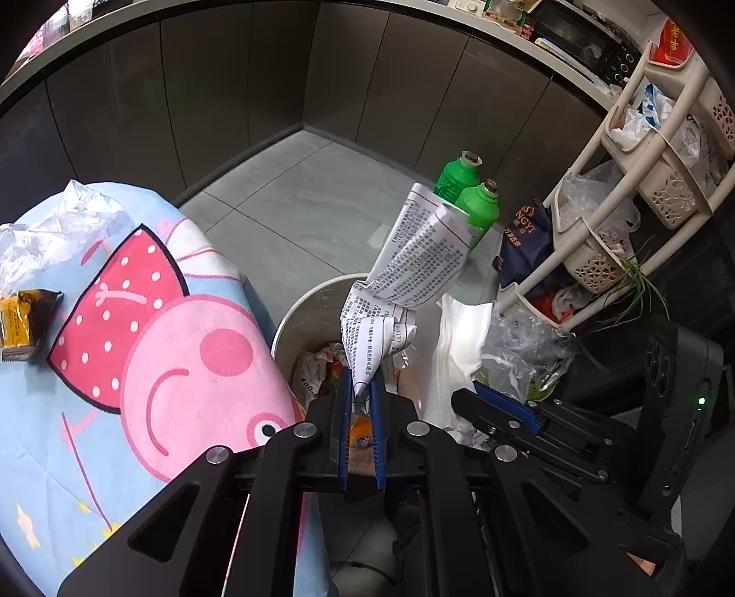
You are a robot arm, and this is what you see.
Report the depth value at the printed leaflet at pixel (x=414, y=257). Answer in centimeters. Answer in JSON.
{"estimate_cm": 12.4}

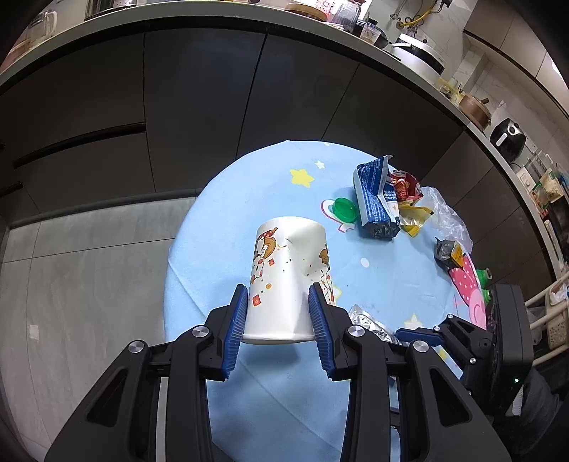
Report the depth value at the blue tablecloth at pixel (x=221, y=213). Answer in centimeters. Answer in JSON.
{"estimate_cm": 23.5}

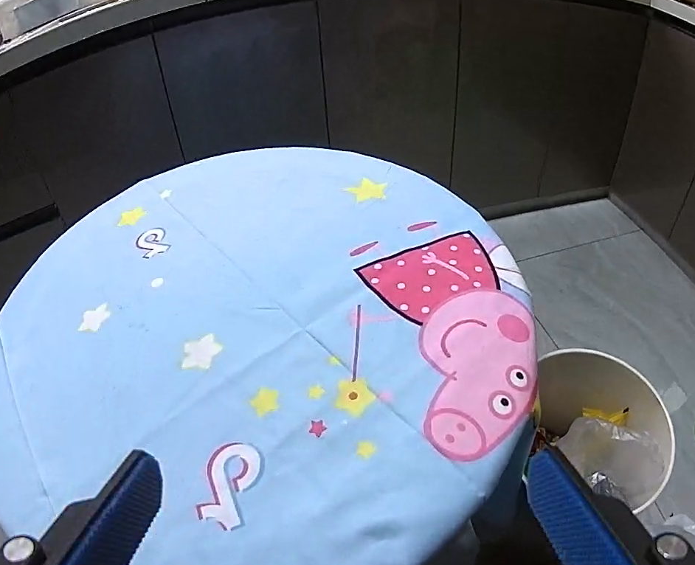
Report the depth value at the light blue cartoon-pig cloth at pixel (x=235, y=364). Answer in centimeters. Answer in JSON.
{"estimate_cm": 34.8}

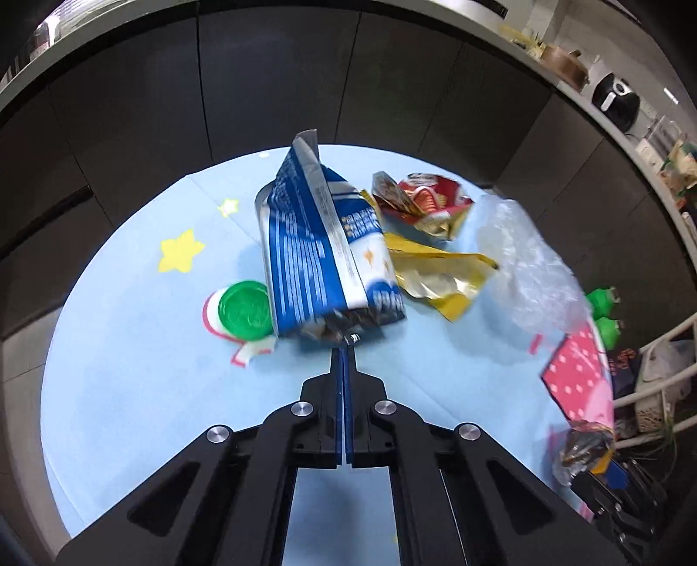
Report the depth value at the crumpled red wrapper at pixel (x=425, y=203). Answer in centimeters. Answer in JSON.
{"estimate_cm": 18.3}

